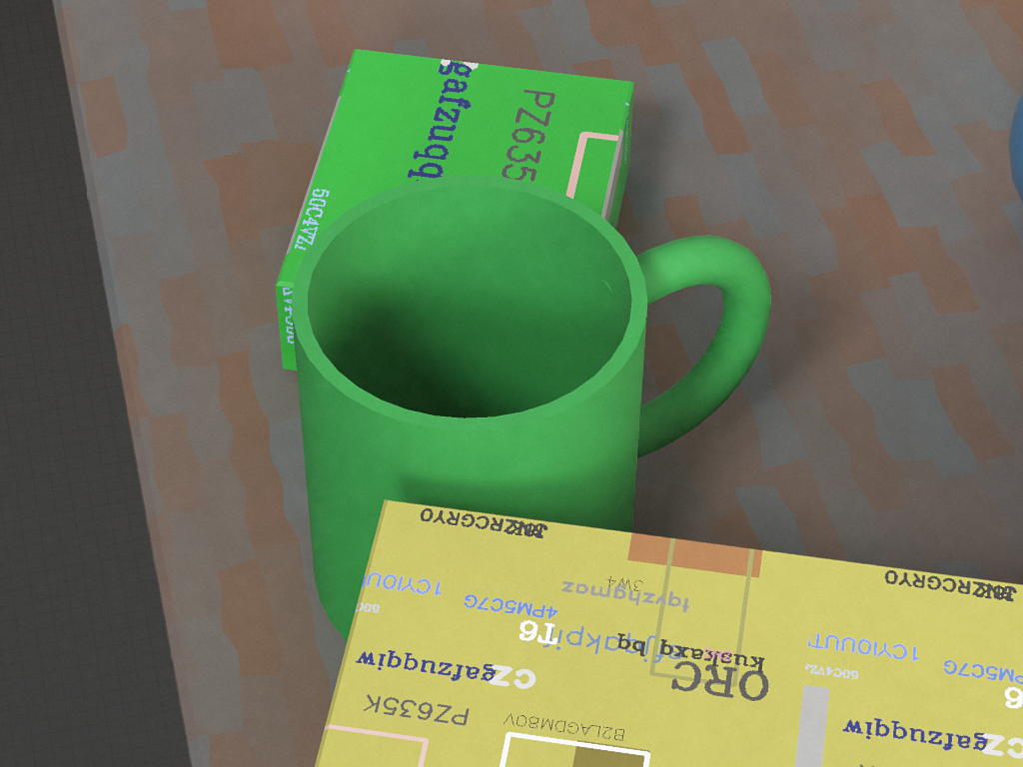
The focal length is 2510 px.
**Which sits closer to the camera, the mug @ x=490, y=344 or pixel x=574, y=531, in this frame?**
pixel x=574, y=531

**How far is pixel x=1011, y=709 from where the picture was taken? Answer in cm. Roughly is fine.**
42cm

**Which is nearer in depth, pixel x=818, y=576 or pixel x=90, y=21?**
pixel x=818, y=576

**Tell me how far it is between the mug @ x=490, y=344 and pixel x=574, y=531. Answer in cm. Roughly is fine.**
9cm

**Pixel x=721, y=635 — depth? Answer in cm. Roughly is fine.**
43cm

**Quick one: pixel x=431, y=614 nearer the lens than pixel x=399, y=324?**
yep

